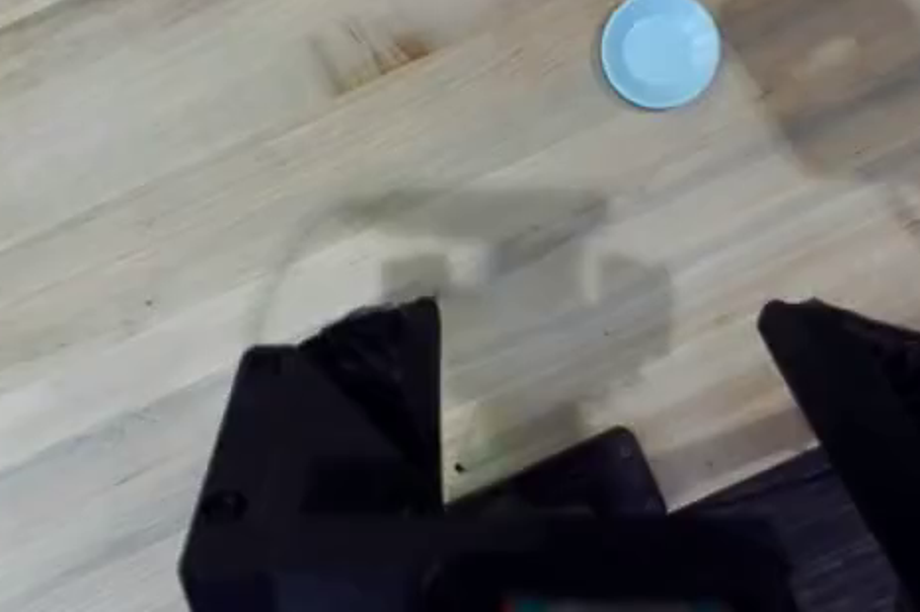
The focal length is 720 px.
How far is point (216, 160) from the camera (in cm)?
49.4
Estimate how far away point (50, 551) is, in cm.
50.4
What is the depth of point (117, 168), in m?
0.494
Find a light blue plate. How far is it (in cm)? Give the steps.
Position in the image: (662, 36)
Endpoints: (601, 49), (719, 49)
Apparent span = 719 − 601 = 118 px
True span ≈ 8.0 cm
Depth = focal length × true span ÷ apparent span = 720 × 8.0 ÷ 118 = 48.8 cm
